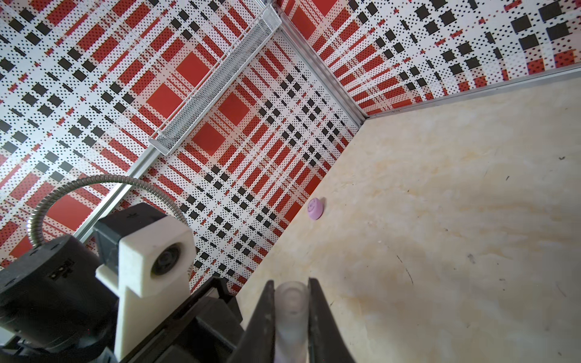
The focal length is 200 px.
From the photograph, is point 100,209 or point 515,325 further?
point 100,209

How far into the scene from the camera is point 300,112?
68.9 cm

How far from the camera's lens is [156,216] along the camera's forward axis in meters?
0.12

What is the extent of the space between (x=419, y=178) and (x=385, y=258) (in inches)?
5.99

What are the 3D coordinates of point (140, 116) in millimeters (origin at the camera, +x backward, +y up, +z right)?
(-543, 156, -407)

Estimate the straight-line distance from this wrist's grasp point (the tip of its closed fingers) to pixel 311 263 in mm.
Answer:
375

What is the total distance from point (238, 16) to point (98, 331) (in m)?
0.71

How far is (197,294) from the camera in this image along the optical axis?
0.17m

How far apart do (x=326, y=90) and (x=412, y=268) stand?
1.935 ft

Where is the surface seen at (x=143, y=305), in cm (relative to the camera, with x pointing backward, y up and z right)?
(-12.4, -7.3, -9.1)

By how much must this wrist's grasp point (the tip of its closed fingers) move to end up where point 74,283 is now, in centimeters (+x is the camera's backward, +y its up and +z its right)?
(-5.2, -2.0, -15.9)

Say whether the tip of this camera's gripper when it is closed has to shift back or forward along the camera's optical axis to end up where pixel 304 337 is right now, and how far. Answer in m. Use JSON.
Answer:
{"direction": "back", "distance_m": 0.028}

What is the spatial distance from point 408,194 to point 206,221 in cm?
54.7

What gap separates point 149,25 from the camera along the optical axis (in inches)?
20.96

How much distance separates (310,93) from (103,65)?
22.27 inches

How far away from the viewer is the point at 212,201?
0.62 meters

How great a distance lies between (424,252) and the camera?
0.28 meters

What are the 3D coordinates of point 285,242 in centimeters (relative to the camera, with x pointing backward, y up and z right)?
(-58.7, -17.2, -2.0)

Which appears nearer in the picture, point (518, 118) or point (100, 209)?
point (518, 118)

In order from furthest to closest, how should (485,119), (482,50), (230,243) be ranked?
(230,243) → (482,50) → (485,119)

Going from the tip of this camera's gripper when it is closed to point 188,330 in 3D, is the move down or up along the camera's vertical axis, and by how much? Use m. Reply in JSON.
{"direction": "down", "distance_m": 0.046}

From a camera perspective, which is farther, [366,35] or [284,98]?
[284,98]

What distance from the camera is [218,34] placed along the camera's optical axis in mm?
586

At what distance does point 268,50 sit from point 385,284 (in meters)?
0.65

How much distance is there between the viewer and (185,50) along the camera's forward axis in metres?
0.56

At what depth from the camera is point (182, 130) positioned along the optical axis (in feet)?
1.78

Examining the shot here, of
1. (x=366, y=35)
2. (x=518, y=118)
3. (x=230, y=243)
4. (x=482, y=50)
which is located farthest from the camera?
(x=230, y=243)
